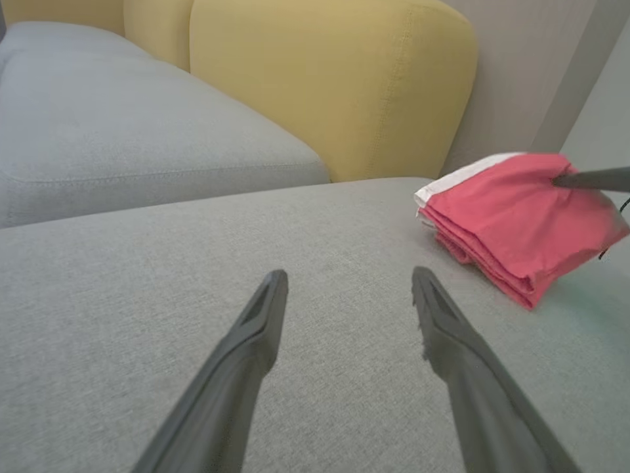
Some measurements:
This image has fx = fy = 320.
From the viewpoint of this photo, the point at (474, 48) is 70.4 cm away.
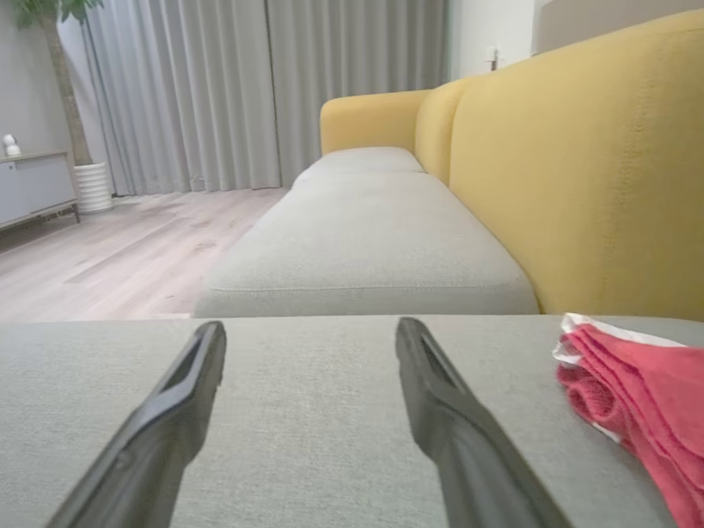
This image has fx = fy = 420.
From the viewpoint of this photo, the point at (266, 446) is 26.6 cm away.
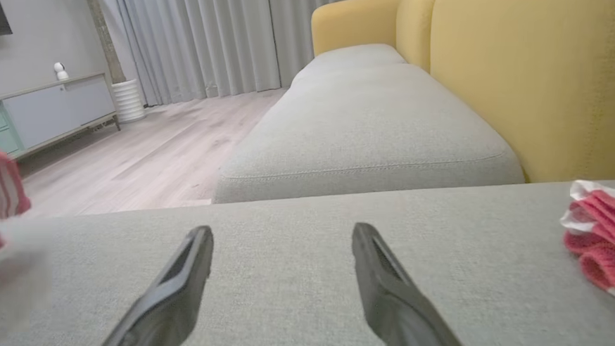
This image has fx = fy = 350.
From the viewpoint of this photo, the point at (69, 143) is 287.3 cm away.
